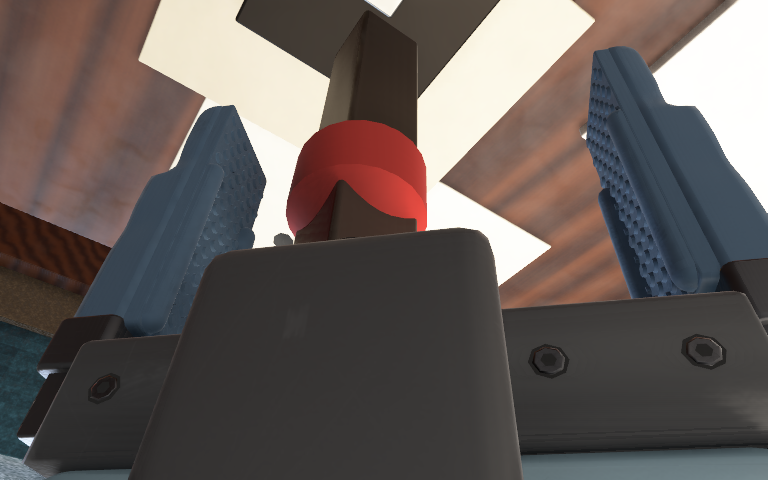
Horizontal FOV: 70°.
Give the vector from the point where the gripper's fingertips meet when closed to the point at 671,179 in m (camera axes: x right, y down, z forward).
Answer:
(0.044, 0.022, -0.054)

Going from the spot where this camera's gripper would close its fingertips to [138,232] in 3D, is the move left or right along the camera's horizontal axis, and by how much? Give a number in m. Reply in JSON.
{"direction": "left", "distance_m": 0.061}

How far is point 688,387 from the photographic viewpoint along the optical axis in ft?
0.204

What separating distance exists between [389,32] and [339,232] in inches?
4.98

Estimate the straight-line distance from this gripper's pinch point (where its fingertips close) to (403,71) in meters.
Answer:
0.073

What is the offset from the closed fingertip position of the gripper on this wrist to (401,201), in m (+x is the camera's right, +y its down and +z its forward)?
(-0.003, 0.022, 0.005)

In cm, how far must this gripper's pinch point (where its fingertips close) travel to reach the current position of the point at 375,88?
4.9

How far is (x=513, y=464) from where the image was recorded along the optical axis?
40 millimetres

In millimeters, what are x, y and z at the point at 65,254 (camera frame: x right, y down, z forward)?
(-779, 35, 1344)

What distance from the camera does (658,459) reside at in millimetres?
58

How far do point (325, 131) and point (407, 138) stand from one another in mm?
26

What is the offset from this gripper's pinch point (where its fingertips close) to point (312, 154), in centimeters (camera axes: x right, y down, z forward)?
(-2.9, 0.7, 1.1)

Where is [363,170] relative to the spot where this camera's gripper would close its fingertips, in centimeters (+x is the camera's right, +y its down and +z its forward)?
(-1.4, 1.3, 0.1)

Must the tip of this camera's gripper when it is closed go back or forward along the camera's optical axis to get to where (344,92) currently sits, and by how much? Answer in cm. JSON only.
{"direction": "forward", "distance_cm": 4.4}

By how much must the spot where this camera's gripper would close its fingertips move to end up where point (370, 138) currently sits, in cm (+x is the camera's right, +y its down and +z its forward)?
(-1.2, 0.3, 1.0)

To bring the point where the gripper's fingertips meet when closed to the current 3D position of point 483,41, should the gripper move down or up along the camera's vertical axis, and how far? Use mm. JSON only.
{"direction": "up", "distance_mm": 112}

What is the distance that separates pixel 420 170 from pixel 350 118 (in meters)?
0.029

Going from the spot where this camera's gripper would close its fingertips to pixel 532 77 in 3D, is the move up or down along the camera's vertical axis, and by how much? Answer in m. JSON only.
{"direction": "up", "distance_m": 0.091}

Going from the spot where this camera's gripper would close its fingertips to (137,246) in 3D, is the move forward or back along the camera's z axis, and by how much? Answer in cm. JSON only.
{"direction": "back", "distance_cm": 4.0}

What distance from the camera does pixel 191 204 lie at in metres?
0.123
